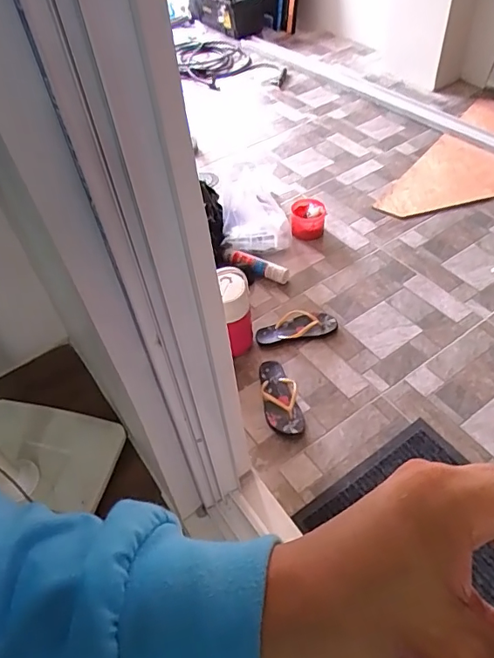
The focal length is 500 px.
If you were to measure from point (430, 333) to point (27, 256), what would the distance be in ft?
3.540

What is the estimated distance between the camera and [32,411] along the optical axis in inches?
50.64

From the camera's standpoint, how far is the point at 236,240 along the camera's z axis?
1689mm

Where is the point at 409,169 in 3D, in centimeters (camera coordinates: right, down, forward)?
(70.2, -68.9, 212.6)

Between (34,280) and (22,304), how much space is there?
0.103m

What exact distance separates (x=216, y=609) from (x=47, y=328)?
124.5cm

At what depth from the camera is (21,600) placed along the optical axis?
19.2 centimetres

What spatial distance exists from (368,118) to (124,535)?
2.743 meters

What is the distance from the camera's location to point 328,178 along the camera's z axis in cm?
211.8

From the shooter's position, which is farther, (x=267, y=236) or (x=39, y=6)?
(x=267, y=236)

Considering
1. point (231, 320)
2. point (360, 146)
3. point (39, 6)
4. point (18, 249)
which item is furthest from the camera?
point (360, 146)

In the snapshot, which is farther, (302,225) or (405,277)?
(302,225)

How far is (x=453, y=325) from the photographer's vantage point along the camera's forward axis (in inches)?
56.91

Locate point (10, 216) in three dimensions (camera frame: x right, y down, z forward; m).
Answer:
(-0.463, -0.221, 0.986)

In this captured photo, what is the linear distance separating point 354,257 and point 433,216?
40.2 centimetres

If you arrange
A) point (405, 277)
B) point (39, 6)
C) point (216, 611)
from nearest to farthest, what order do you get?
1. point (216, 611)
2. point (39, 6)
3. point (405, 277)

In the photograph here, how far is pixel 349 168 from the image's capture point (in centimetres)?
216.2

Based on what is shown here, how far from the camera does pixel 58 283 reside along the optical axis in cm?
117.6

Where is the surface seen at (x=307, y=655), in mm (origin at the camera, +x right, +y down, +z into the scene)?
(20, 109, 167)

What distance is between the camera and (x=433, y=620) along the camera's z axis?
0.163 metres

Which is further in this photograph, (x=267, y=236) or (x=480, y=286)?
(x=267, y=236)

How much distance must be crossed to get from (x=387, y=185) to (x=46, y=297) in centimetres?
144.1

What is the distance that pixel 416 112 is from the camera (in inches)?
101.95
